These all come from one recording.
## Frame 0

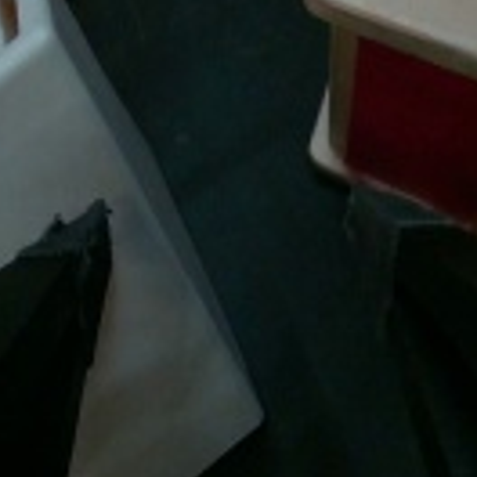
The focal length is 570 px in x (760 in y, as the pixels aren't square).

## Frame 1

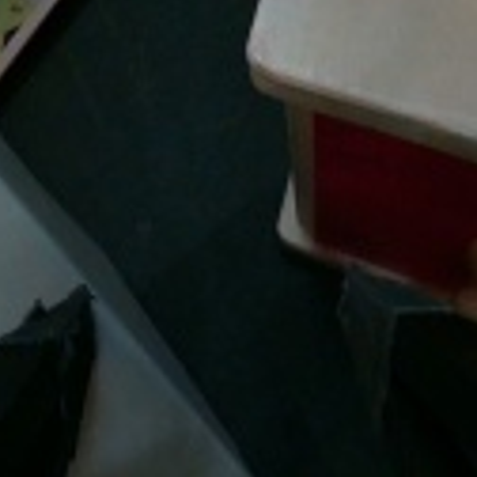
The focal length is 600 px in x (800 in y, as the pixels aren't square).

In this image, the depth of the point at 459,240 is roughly 0.187 m.
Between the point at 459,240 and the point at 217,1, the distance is 0.159 m.
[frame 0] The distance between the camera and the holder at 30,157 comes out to 0.138 m.
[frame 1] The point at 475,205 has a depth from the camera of 0.169 m.
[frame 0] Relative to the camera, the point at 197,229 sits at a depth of 0.261 m.
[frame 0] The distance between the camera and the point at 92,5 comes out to 0.298 m.
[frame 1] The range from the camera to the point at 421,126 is 0.141 m.
